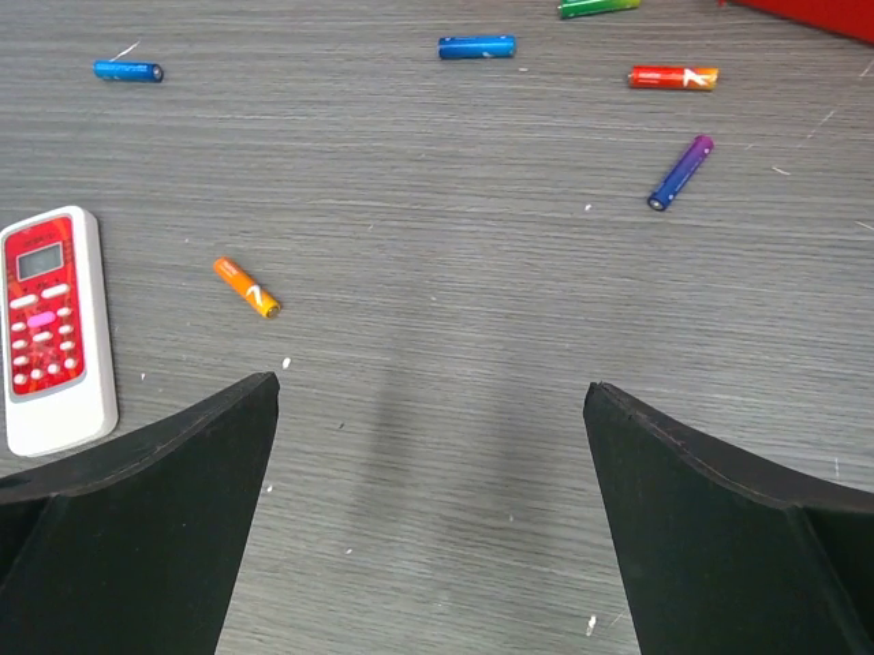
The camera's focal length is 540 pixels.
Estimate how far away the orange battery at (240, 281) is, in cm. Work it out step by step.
Physical size ≈ 4.4 cm
Endpoints: (217, 259), (276, 315)
Size in pixels = sqrt((276 - 217)^2 + (315 - 259)^2) = 81 px
Depth = focal length * physical size / size in pixels = 540 * 4.4 / 81 = 29.3 cm
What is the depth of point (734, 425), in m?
0.237
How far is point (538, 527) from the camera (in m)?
0.237
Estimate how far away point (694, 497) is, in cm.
8.7
